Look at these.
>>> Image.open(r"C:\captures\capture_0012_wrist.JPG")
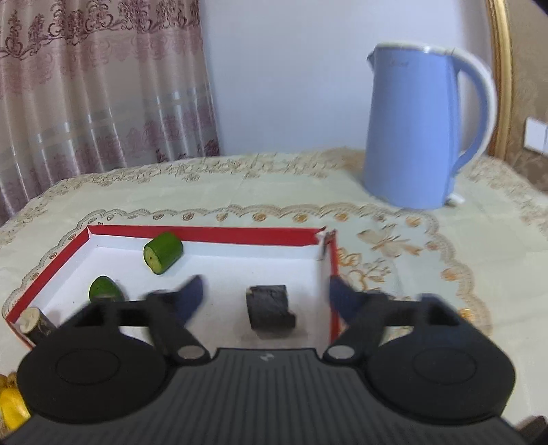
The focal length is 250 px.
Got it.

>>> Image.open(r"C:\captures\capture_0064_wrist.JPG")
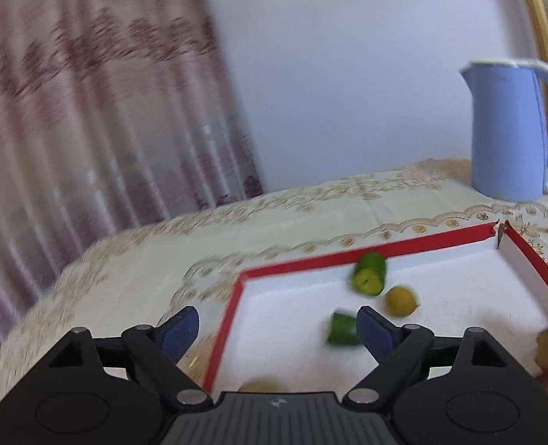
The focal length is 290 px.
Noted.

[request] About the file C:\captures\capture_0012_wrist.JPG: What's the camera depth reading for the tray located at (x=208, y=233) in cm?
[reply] 26.3
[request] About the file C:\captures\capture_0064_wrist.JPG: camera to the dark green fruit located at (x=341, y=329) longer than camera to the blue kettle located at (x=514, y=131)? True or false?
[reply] false
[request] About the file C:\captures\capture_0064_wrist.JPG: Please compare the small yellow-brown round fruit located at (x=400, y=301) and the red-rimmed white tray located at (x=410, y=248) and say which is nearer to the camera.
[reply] small yellow-brown round fruit
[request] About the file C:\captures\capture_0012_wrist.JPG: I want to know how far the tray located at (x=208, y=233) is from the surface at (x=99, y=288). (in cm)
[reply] 12.7
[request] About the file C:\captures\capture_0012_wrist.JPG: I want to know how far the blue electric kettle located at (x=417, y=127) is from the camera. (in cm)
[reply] 27.5
